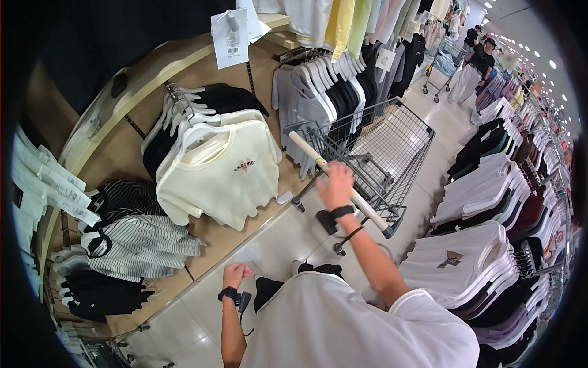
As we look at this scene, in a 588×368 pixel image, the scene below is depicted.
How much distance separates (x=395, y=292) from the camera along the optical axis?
31.3cm

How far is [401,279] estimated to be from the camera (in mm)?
316

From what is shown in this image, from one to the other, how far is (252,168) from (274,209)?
26.29 inches

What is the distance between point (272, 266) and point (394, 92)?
1.918 metres

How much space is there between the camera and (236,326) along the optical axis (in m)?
0.362

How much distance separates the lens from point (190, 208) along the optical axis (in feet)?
2.140

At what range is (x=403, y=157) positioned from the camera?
1.163 meters

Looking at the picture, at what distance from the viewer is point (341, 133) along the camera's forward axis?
935mm

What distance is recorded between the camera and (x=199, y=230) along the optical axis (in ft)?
4.220

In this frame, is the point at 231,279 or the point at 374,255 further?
the point at 231,279

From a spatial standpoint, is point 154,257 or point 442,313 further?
point 154,257

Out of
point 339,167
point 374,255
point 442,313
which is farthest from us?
point 339,167

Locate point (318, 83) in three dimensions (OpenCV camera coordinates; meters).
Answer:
(0.085, -0.410, 0.731)

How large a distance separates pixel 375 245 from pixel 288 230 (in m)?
1.087

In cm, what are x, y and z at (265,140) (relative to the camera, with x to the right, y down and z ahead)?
(-12.5, -14.5, 68.1)

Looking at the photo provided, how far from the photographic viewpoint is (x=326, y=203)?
461 mm

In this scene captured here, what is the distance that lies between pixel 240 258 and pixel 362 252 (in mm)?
1185

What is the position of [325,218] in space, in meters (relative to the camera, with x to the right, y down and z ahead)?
(0.068, 0.102, 0.480)

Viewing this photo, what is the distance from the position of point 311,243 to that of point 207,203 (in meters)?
0.935

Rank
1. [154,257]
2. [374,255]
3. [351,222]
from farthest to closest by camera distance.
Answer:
[154,257] > [351,222] > [374,255]

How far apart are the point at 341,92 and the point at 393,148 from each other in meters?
0.662

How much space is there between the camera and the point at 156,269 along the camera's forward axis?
736 mm
